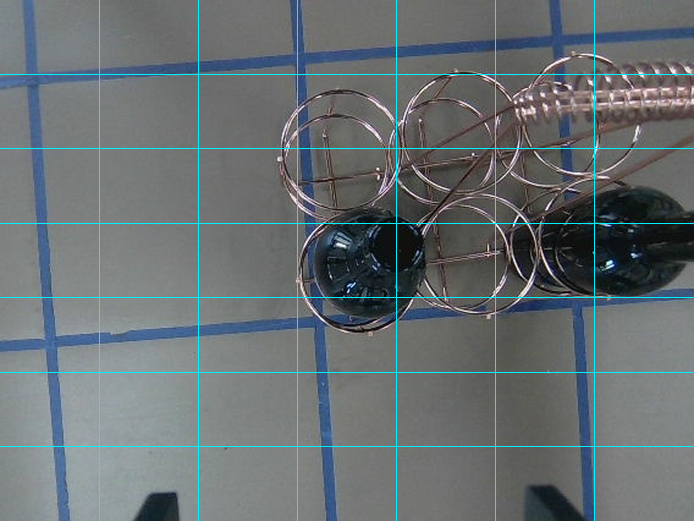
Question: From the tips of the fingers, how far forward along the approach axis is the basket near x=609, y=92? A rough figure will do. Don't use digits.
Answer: Four centimetres.

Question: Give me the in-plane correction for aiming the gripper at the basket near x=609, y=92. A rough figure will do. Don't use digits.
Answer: Nine centimetres to the right / twelve centimetres up.

